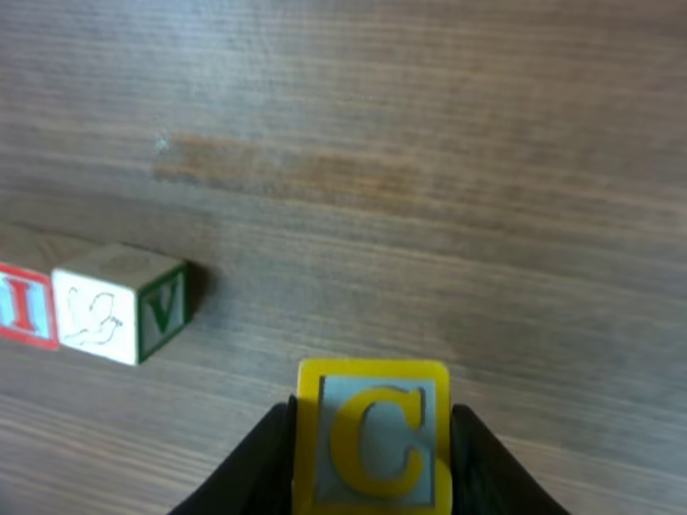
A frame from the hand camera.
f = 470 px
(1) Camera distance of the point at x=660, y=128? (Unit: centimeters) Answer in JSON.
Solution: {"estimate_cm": 11.9}
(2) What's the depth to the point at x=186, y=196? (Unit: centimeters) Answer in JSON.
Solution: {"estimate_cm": 16.5}
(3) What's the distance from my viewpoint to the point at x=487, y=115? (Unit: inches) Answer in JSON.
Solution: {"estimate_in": 5.1}
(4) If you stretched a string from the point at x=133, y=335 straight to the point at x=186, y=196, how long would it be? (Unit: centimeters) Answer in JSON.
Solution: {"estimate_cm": 4.9}
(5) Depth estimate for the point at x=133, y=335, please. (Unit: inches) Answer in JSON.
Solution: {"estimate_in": 6.0}
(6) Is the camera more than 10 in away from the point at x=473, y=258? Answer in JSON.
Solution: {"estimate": false}
